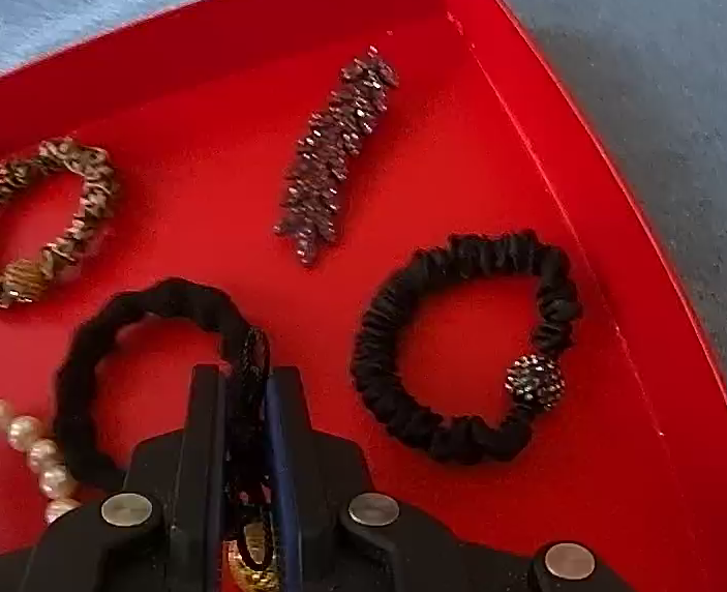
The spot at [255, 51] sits 196mm from the camera.
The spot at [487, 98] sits 186mm from the camera.
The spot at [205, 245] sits 174mm from the camera.
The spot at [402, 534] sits 81mm from the camera.
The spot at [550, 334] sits 144mm from the camera.
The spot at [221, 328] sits 153mm from the camera.
